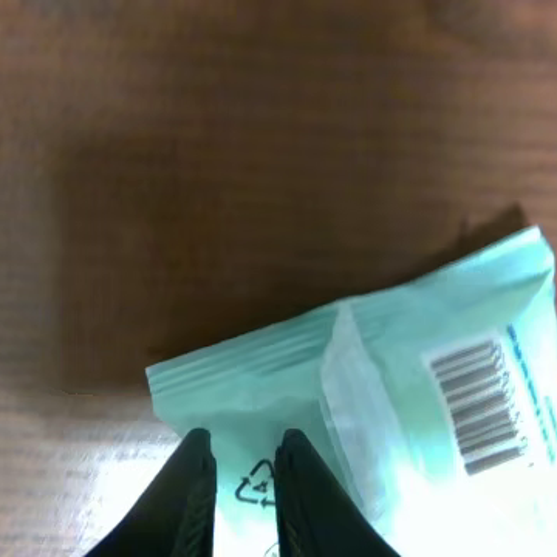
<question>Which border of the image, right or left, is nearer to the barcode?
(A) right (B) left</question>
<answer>(A) right</answer>
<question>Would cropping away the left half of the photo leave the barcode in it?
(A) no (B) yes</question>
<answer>(B) yes</answer>
